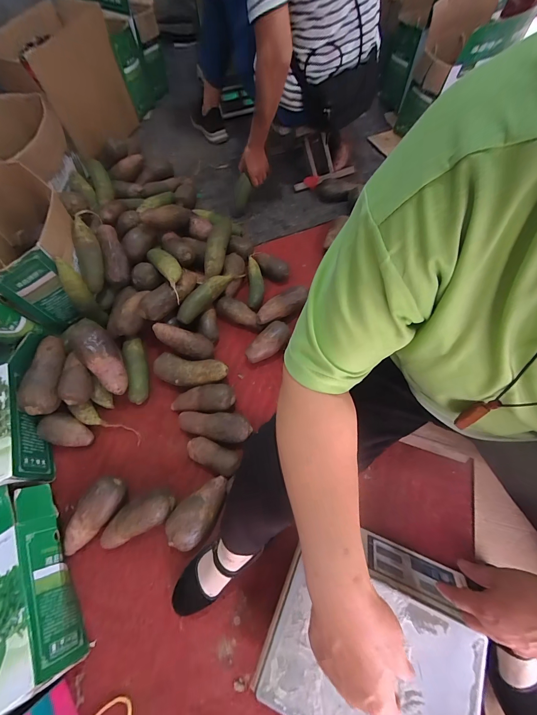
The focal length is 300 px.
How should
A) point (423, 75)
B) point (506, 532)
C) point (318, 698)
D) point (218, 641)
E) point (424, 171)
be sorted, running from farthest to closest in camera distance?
point (423, 75) > point (506, 532) > point (218, 641) > point (318, 698) > point (424, 171)

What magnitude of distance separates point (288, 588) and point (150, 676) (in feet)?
1.05

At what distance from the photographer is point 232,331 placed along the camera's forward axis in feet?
2.92

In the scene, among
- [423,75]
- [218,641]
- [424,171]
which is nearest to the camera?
[424,171]

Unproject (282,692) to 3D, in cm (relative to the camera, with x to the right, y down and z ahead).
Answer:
(2.3, 54.4, 48.3)

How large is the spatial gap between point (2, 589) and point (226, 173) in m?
1.36

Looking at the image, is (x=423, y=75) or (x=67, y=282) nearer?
(x=67, y=282)

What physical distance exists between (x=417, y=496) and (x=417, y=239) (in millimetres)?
693

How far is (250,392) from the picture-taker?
0.81 m

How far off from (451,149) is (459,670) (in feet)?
2.46

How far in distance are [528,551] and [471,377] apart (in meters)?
0.68

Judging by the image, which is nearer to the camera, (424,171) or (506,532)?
(424,171)

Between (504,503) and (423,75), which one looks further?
(423,75)

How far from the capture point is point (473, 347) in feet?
0.81

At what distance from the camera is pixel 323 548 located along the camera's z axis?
0.25 m

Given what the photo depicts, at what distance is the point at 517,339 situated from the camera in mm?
223

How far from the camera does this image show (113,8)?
1111 millimetres

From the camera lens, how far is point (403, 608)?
1.722 ft

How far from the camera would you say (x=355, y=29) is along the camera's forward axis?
0.76 m

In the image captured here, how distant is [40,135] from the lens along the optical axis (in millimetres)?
885

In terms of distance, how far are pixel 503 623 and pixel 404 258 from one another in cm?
38.6

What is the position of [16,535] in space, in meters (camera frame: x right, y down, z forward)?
(-0.486, 0.345, 0.576)

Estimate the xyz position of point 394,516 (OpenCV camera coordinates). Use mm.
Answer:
(286, 363, 679)
